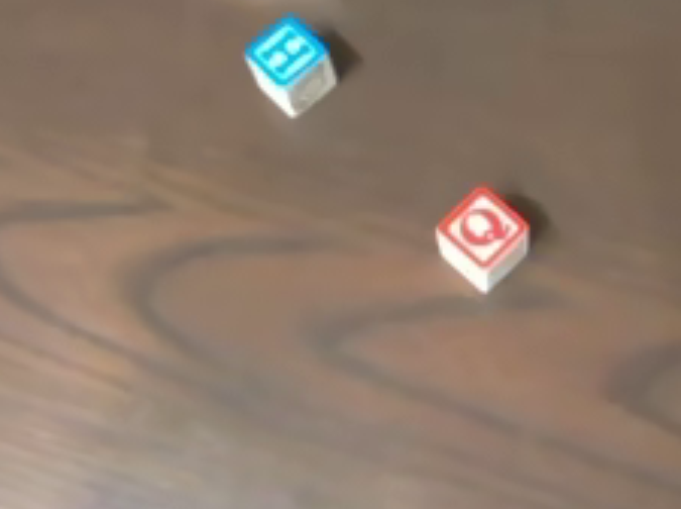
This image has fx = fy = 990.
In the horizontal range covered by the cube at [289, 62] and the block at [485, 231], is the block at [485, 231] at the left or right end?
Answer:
Right
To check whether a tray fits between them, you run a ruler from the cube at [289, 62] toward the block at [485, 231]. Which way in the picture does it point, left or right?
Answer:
Right
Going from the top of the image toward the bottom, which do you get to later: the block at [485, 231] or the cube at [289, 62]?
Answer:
The block
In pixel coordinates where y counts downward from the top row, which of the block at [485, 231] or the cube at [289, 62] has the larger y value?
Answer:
The block
